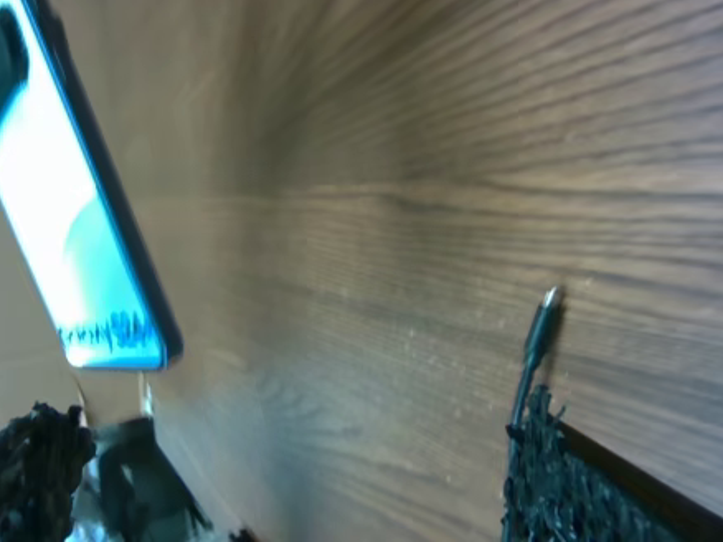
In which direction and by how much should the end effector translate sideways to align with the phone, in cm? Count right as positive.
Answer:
-7.8
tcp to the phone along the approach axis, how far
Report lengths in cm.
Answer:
8.7
